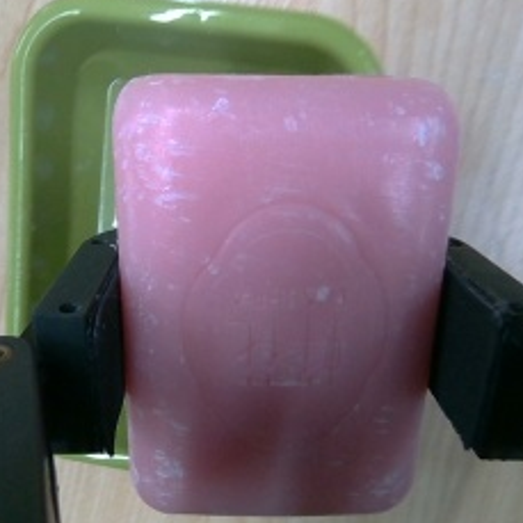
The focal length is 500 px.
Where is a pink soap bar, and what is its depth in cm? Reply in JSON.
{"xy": [284, 172], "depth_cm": 6.8}
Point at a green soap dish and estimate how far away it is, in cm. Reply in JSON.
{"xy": [103, 37], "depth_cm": 12.5}
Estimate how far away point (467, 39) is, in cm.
14.3
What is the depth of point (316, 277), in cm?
7.1
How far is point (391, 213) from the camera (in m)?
0.07
